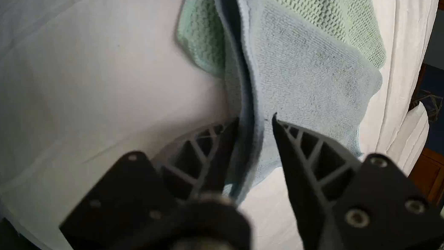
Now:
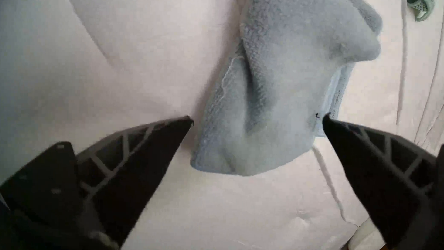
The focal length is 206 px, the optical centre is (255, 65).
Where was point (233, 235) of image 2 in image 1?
out of view
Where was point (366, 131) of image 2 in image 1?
on the gripper
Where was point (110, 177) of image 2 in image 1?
on the gripper
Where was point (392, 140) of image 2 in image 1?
on the gripper
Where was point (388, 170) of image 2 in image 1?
on the gripper
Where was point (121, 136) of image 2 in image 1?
on the gripper
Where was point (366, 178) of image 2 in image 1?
on the gripper
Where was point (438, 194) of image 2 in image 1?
on the gripper
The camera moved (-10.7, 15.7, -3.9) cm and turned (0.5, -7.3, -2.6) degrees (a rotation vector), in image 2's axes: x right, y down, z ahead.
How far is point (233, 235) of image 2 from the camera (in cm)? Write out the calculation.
In image 1: out of view, so can't triangulate
Depth by eye ≈ 21.9 cm
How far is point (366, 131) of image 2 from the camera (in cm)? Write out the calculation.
In image 1: it moves with the camera, so can't triangulate
Depth by eye ≈ 8.6 cm
